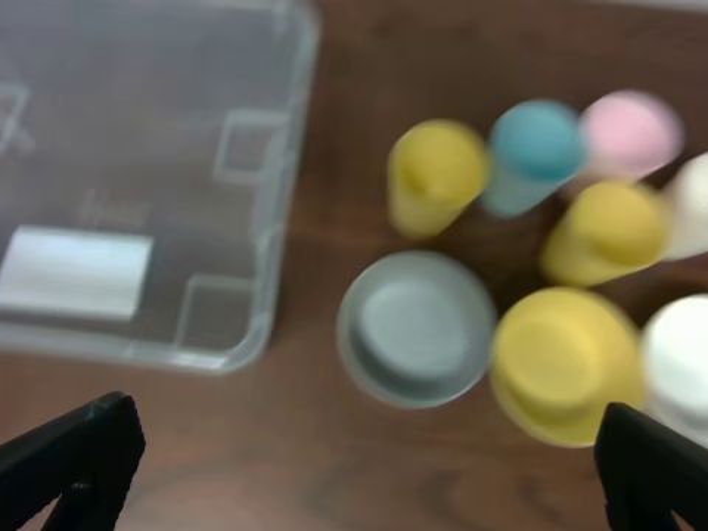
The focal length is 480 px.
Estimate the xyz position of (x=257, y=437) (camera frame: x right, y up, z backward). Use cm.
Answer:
(-7.6, -13.6, -38.0)

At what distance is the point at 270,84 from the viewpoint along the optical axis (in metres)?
0.46

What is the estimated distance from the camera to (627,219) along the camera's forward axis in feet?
1.25

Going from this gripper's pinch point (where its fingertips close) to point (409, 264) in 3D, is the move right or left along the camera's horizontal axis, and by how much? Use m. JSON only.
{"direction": "right", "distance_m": 0.045}

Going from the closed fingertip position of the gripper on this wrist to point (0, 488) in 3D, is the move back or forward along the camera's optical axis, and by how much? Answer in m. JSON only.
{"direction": "back", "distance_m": 0.032}

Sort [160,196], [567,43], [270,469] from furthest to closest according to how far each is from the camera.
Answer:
[567,43]
[160,196]
[270,469]

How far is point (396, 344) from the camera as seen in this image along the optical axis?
40.7cm

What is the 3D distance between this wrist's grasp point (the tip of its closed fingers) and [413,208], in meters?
0.30

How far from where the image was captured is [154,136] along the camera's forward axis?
46.3cm

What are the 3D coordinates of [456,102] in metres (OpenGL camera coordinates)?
(0.107, 0.169, -0.492)

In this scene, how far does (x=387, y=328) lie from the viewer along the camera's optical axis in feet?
1.35

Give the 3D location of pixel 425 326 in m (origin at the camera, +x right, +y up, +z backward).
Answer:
(0.062, -0.053, -0.413)

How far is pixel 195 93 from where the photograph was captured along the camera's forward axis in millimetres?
480

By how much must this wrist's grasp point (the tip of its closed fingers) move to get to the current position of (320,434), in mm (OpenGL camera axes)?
(-27, -100, -287)

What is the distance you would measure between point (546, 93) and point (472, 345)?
0.28 metres

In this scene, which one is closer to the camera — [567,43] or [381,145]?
[381,145]

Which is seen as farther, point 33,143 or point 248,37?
point 33,143

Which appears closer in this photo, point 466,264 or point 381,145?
point 466,264

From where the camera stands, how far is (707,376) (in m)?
0.40

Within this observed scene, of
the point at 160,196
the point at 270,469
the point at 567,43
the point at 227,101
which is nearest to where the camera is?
the point at 270,469

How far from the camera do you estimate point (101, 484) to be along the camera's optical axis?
8.5 centimetres

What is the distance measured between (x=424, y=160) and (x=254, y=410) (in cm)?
25.1

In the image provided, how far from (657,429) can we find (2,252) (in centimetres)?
50.0

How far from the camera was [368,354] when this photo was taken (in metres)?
0.40

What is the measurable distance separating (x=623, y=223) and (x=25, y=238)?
0.51m

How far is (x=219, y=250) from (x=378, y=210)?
0.491 feet

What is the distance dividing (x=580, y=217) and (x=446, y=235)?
11.5cm
